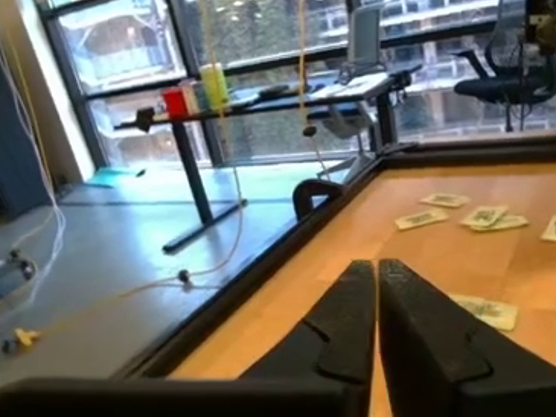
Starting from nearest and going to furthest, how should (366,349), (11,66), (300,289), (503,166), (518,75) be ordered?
(366,349) < (300,289) < (503,166) < (518,75) < (11,66)

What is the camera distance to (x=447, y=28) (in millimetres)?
2961

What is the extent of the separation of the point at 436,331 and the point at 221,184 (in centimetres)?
383.1

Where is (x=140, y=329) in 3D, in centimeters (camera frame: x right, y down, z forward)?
(-61.0, 54.6, 231.1)

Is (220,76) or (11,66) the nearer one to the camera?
(220,76)

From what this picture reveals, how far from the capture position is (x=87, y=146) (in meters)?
4.846

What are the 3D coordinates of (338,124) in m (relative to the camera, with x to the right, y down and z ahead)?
(0.306, -0.418, 2.419)

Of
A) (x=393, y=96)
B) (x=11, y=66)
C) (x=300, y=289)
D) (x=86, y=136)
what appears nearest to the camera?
(x=300, y=289)

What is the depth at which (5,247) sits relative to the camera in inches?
147.78

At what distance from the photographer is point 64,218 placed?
431.0 centimetres

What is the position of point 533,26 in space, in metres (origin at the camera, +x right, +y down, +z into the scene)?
(0.302, -0.215, 0.547)

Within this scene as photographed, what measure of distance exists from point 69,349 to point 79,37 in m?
3.087

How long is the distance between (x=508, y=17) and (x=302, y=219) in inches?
108.27

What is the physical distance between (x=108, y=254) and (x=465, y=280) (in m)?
3.137

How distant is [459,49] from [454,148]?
2.506 m

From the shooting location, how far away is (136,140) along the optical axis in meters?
4.668

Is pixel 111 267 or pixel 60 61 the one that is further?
pixel 60 61

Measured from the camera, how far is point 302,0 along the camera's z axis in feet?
10.766

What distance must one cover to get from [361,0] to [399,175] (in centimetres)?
273.7

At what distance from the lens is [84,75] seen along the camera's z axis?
15.021ft

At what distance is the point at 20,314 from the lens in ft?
9.179

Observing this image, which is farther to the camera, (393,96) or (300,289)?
(393,96)

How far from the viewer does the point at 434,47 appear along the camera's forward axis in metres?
3.034
